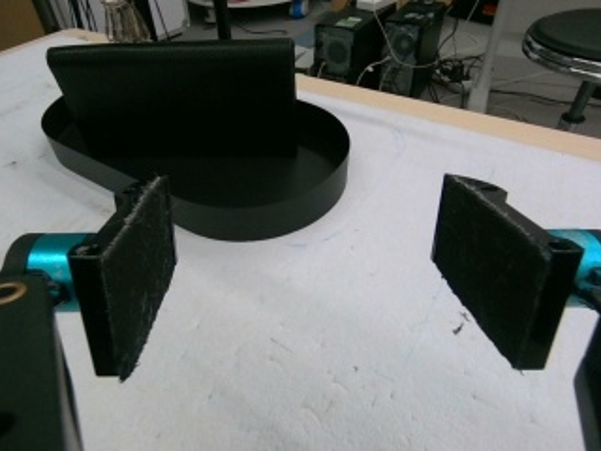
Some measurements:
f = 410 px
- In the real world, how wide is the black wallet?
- 9.4 centimeters
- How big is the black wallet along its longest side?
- 18.6 centimeters
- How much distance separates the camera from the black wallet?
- 31.7 centimeters
